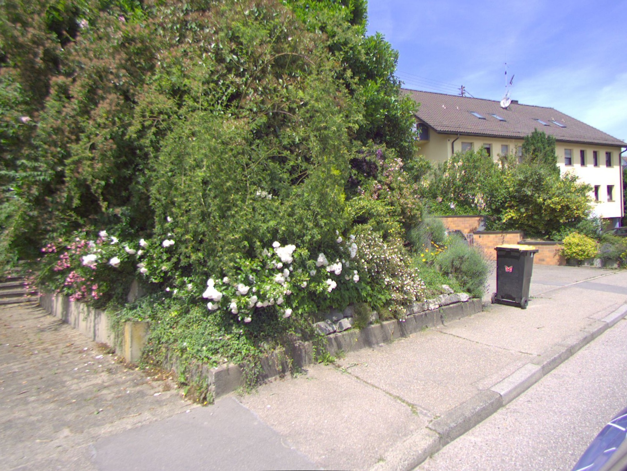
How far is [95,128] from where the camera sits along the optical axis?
12.5ft

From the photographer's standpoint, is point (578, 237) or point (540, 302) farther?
point (578, 237)

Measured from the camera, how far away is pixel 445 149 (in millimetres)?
25337

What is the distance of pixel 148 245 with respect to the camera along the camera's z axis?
4101 millimetres

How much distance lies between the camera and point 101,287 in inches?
185

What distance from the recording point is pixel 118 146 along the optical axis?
4.37m

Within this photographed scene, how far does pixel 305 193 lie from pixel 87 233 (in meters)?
2.83

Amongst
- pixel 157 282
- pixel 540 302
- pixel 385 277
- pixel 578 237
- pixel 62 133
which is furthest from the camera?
pixel 578 237

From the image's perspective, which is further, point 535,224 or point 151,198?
point 535,224

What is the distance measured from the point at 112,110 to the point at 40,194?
2.23m

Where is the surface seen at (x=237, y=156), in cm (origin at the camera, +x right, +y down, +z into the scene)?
(-80, -80, 405)

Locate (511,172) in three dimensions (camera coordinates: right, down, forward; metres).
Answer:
(8.94, -2.73, 17.63)

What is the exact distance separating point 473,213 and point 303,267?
60.1 ft

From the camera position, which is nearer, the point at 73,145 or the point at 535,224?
the point at 73,145

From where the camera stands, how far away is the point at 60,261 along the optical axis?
4469 mm

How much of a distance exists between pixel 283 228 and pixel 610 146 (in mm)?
39042

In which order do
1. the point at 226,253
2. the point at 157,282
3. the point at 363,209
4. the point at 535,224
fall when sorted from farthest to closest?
the point at 535,224 → the point at 363,209 → the point at 157,282 → the point at 226,253

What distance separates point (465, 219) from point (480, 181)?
1.95m

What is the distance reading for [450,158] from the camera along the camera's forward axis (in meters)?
21.4

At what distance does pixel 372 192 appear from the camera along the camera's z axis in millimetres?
6950

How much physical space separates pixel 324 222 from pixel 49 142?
10.2ft

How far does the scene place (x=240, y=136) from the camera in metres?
4.40

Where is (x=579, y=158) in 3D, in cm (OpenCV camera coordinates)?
(2099, -583, 3099)
